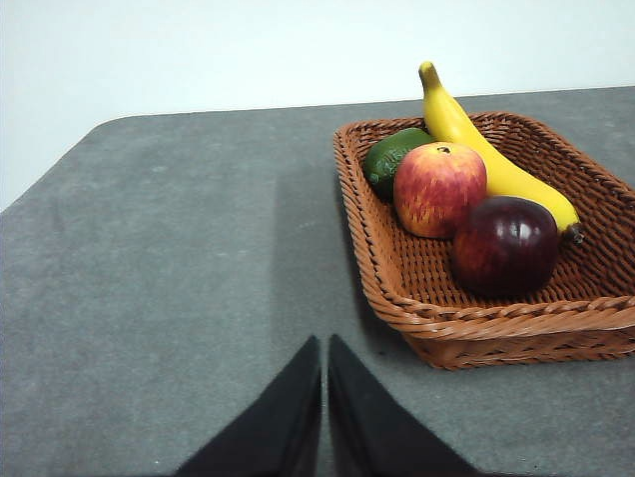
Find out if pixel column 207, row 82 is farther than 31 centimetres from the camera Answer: yes
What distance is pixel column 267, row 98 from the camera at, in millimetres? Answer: Close to 699 millimetres.
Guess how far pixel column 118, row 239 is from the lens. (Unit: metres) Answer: Depth: 0.399 metres.
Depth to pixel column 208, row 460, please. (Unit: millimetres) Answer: 70 millimetres, roughly.
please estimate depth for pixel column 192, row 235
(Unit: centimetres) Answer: It's about 39.9 centimetres away.
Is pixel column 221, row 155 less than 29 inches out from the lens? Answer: yes
